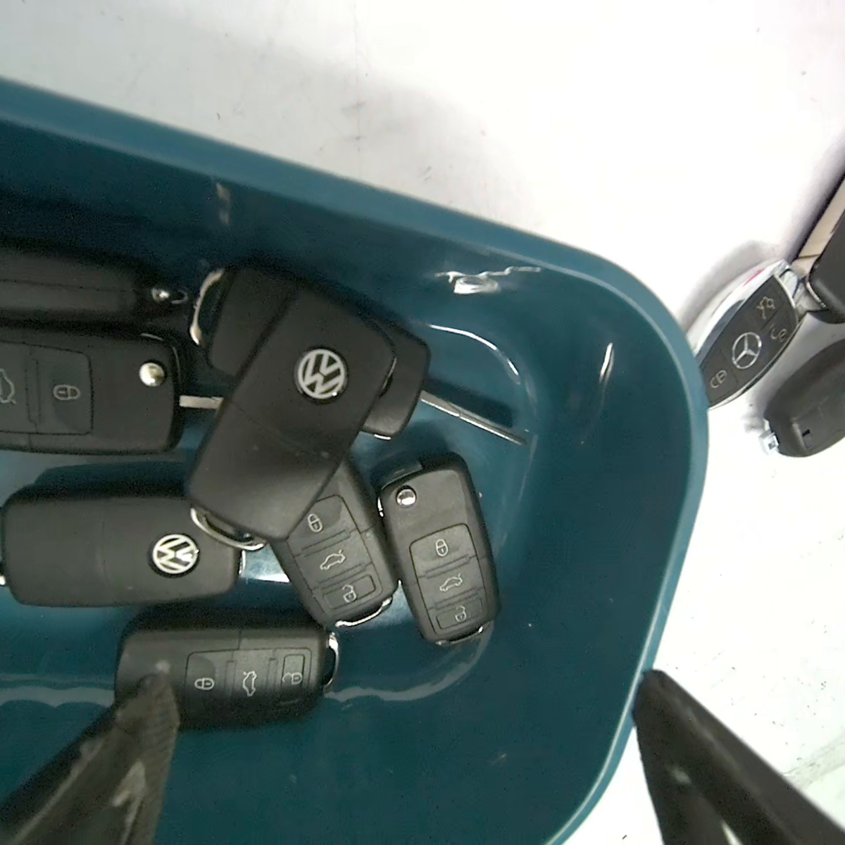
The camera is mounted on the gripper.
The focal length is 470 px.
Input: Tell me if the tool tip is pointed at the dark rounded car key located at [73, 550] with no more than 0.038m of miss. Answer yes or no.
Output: no
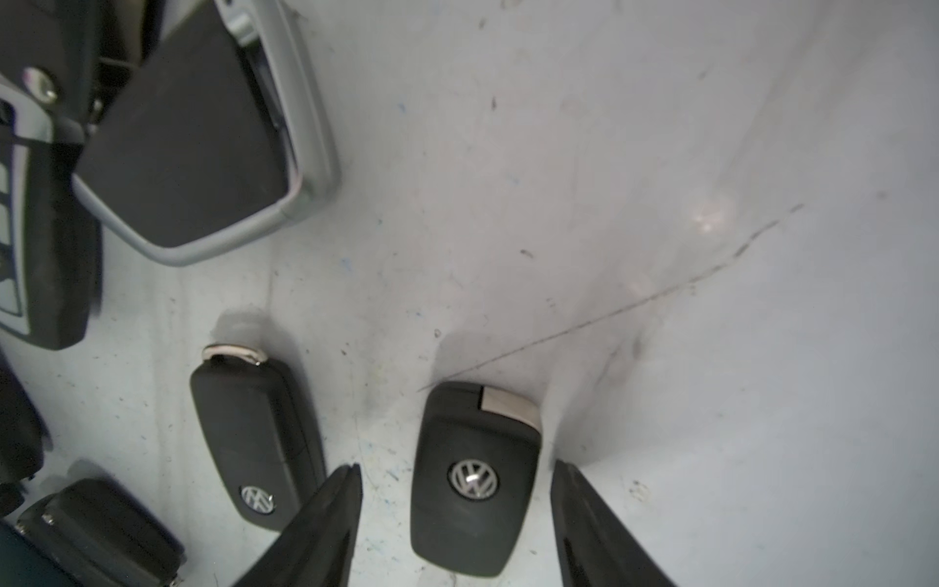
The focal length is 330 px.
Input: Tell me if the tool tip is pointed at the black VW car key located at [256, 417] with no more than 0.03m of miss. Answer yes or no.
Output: no
